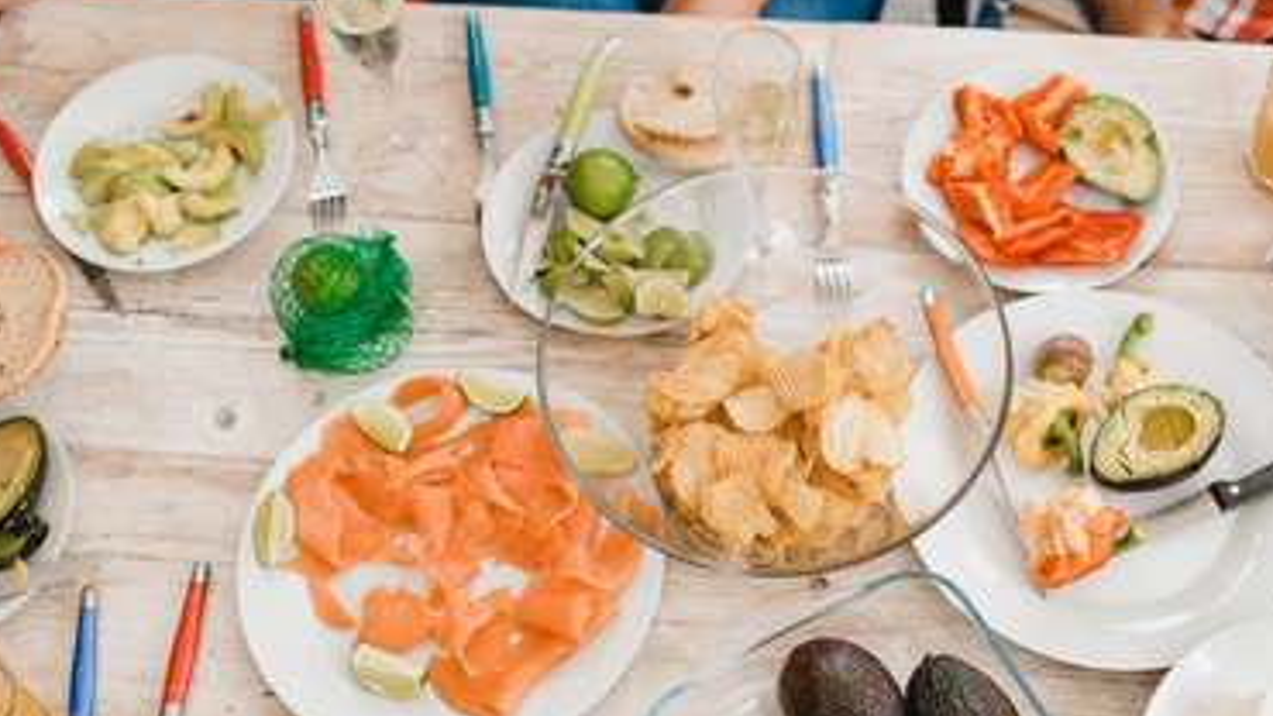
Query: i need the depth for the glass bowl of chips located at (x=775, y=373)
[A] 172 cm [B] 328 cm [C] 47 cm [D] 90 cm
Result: D
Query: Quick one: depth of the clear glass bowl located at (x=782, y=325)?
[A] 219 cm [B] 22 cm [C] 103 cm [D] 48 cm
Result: C
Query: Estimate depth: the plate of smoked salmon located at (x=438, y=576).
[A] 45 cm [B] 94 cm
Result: B
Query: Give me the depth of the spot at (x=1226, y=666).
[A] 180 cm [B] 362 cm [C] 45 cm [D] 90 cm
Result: D
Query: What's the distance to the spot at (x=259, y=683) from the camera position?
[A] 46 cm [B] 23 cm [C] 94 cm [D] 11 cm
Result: C
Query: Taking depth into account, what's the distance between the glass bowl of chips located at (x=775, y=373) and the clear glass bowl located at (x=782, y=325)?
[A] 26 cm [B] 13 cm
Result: B
